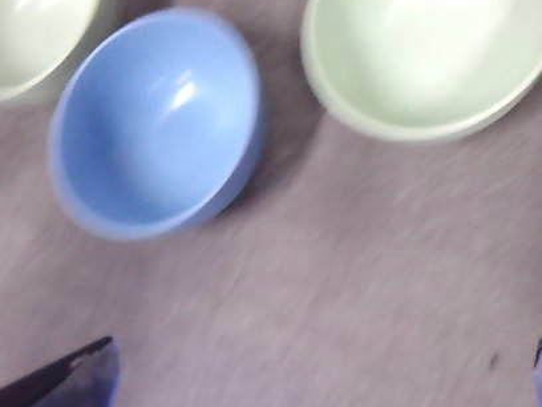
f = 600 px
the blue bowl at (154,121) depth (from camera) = 16.2 inches.
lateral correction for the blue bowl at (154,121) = Left: 4.7 inches.
